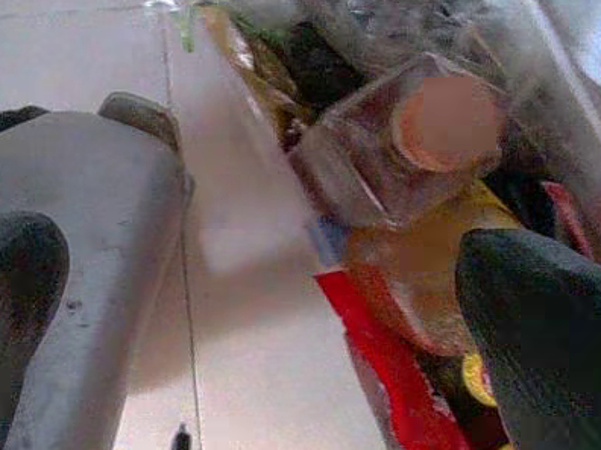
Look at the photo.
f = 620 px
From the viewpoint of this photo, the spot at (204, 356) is 57.0 cm away.
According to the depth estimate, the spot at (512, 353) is 9.2 cm from the camera.
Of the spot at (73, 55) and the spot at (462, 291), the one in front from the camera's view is the spot at (462, 291).
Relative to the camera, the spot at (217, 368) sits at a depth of 57.1 cm.
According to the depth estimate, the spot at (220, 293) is 56.8 cm from the camera.
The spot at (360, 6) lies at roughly 31.9 cm from the camera.
